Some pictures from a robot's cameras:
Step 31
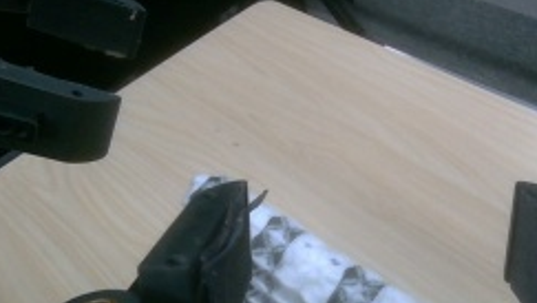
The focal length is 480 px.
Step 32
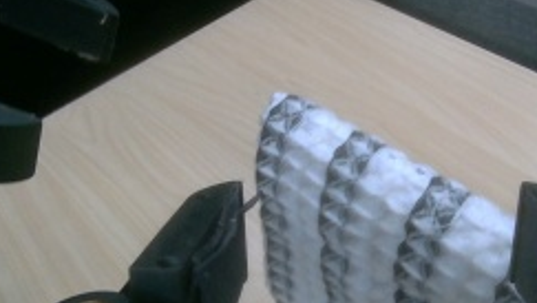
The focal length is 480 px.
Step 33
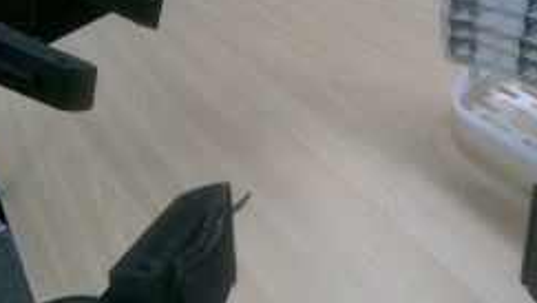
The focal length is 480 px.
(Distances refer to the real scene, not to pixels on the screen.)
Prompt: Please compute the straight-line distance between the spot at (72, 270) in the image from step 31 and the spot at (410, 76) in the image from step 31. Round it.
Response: 38 cm

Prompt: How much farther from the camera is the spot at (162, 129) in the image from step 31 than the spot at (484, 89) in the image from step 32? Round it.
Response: 8 cm

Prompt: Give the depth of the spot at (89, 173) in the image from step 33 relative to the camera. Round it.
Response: 37 cm

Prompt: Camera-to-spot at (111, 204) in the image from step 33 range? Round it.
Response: 34 cm

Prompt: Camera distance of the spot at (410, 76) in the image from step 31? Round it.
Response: 50 cm

